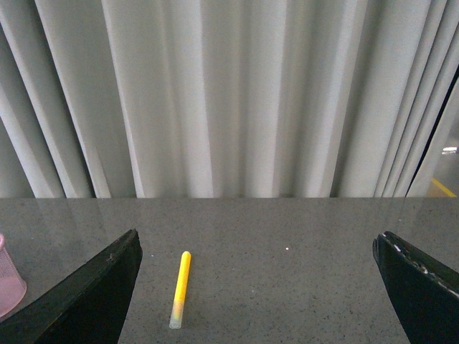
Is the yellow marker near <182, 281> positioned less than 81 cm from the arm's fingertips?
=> yes
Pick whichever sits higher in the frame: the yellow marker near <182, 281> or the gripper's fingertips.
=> the gripper's fingertips
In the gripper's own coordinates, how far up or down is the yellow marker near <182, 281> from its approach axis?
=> down 29.5 cm
